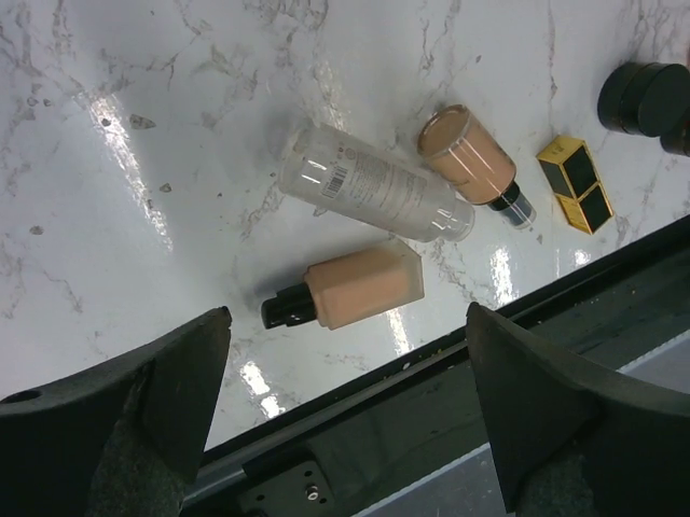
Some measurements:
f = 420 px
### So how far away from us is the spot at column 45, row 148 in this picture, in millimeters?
about 195 mm

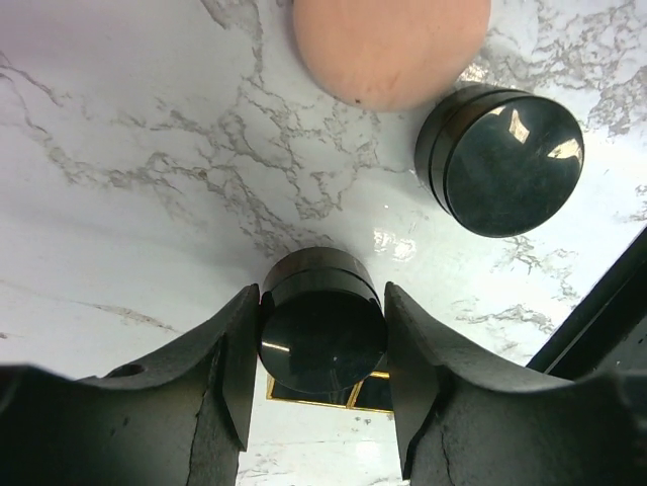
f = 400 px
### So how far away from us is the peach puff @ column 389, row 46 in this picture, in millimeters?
about 121 mm

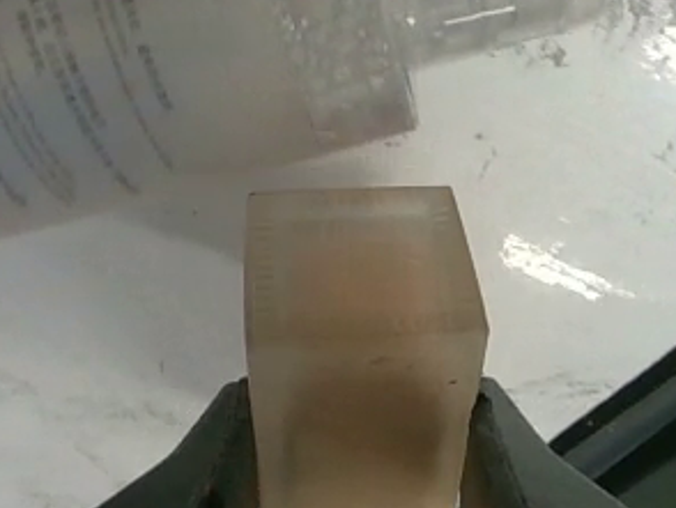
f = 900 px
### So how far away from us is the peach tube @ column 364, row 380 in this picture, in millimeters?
about 123 mm

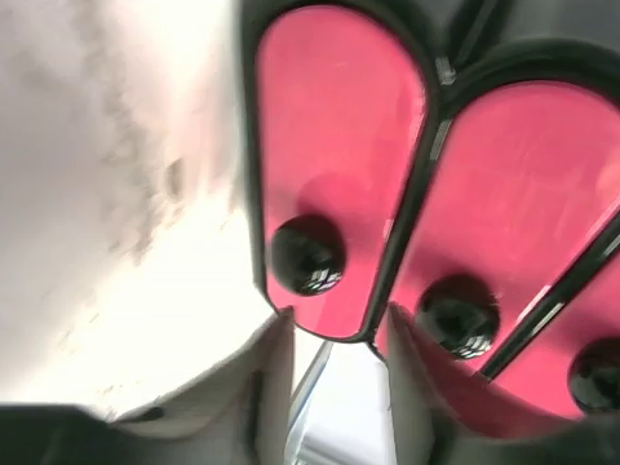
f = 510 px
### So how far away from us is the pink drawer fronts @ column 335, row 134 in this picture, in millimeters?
about 151 mm

